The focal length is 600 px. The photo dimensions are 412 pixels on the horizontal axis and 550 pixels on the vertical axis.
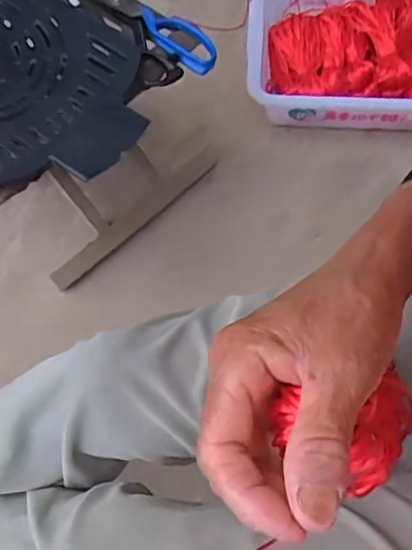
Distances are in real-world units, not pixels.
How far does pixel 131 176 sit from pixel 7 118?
253mm

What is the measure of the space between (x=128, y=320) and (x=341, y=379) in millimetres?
670

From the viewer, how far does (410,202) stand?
0.963ft

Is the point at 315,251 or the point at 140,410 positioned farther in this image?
the point at 315,251

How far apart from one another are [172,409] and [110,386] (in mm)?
47

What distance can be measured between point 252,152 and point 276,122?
6.6 centimetres

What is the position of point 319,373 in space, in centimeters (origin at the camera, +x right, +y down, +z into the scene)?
(4.5, 3.9, 23.1)

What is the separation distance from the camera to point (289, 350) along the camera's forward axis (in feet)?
0.79

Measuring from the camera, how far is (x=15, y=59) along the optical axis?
745 millimetres

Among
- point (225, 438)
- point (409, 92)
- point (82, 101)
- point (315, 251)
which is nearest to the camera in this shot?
point (225, 438)

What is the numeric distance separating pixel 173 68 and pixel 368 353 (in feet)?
1.76

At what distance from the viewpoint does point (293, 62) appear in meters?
0.96

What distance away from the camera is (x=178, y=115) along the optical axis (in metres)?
0.96

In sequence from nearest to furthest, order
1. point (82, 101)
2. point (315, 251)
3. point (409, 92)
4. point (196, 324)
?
point (196, 324) < point (82, 101) < point (315, 251) < point (409, 92)

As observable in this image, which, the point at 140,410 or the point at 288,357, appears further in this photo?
the point at 140,410

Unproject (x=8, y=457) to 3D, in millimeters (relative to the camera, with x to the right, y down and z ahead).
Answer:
(-161, 151, 498)

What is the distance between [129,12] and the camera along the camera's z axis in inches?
29.63

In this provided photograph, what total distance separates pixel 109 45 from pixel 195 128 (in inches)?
11.08

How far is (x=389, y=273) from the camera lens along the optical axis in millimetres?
257

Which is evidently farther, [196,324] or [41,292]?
[41,292]

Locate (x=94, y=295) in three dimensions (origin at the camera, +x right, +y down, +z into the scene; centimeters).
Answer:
(-15.9, 3.1, 87.9)

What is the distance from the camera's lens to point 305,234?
901 mm

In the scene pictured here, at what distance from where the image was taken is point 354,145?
97.8cm
